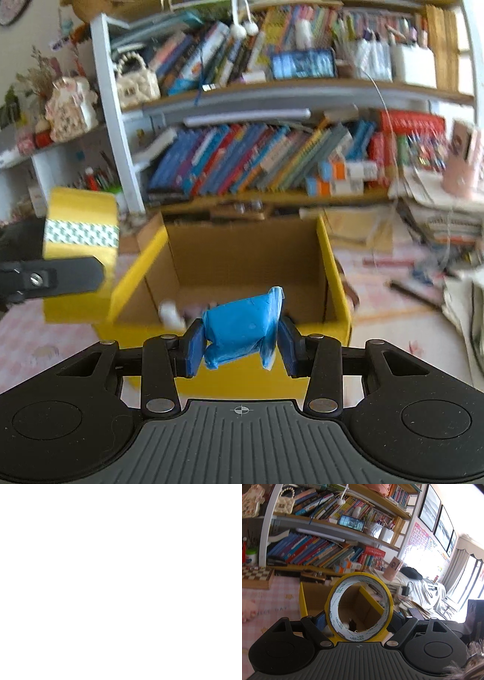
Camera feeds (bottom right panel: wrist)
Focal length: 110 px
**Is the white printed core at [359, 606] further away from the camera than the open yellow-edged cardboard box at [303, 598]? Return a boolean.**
True

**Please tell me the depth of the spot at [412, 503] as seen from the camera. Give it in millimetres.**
746 mm.

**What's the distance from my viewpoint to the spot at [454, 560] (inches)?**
97.2 in.

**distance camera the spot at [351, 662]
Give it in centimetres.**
4.5 cm.

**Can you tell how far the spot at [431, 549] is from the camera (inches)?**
64.0 in.

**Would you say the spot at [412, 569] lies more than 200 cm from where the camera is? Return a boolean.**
False

